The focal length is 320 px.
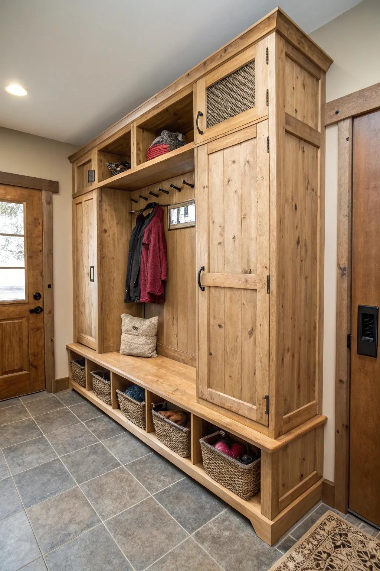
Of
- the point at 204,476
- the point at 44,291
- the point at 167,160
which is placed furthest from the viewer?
the point at 44,291

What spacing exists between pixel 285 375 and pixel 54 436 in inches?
82.3

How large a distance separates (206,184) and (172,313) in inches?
56.2

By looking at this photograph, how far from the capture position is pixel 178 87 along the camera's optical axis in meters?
2.17

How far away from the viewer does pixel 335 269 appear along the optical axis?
6.13 feet

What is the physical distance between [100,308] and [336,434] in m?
2.34

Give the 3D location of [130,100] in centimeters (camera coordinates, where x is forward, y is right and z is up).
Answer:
(275, -51, 157)

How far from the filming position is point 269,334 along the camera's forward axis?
1.65 metres

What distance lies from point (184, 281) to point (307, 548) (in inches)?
77.3

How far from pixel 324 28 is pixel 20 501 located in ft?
10.9

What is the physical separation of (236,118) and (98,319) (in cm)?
228

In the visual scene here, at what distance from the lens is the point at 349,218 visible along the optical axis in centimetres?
179

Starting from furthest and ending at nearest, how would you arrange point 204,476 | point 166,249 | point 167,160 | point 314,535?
point 166,249 → point 167,160 → point 204,476 → point 314,535

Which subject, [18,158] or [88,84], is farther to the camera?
[18,158]

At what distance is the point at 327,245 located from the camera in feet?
6.24

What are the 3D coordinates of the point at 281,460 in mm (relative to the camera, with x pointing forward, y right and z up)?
(1695, 481, -915)

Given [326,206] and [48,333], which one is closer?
[326,206]

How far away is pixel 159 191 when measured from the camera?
10.3ft

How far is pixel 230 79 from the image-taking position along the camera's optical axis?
72.1 inches

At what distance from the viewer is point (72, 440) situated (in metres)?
2.65

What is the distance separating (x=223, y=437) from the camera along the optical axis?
2.10 m

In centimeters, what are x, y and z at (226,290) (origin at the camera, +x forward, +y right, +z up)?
(188, 21, -3)

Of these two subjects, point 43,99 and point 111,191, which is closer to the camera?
point 43,99
